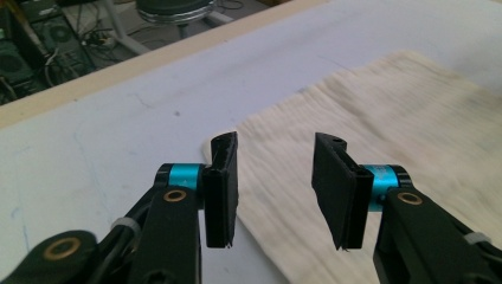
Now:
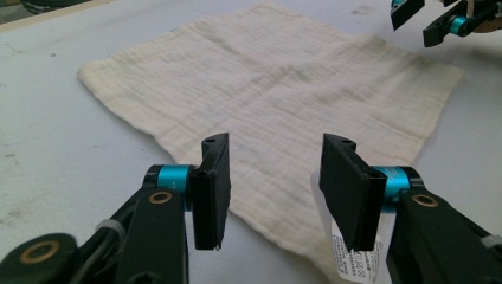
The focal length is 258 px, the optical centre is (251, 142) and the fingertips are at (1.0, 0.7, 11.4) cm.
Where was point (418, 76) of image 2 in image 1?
out of view
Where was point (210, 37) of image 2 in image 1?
[345, 105]
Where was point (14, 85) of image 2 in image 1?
[143, 152]
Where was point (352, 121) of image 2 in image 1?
out of view
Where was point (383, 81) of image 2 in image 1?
out of view
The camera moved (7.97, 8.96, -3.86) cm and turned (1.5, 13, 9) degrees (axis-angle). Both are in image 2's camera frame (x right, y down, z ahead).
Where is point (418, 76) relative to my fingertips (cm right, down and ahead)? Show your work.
Same point in image 1: out of view, so can't triangulate
Depth ≈ 28.2 cm
Right of the camera ≈ 18.5 cm
Down from the camera ≈ -7.3 cm
Offset = (right, down, depth) - fingertips = (18.5, -7.3, 28.2) - (1.0, 0.7, 11.4) = (17.5, -8.0, 16.8) cm
Between the fingers? no
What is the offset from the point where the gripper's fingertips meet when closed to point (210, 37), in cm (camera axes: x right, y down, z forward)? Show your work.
Same point in image 1: (345, 105)
Lens distortion: small
With the camera's turn undone = (345, 105) rotated by (-1.5, -13, -9) degrees = (277, 105)
Disparity in y = 105 - 37 = 68 px
Pixels from centre = 105 - 142 = -37 px
Depth = (focal length · move down - pixels from centre · move ahead) / disparity = (258 · 8.96 - (-37) · (-3.86)) / 68 = (2311.68 - 142.82) / 68 = 2168.86 / 68 = 31.9 cm
Right of the camera = (x - centre x) · depth / focal length = (210 - 251) · 31.9 / 258 = -5.1 cm
Down from the camera = (y - centre y) · depth / focal length = (37 - 142) · 31.9 / 258 = -13.0 cm
Offset = (right, down, depth) - fingertips = (-5.1, -13.0, 31.9) - (1.0, 0.7, 11.4) = (-6.1, -13.7, 20.5) cm
Between the fingers? no
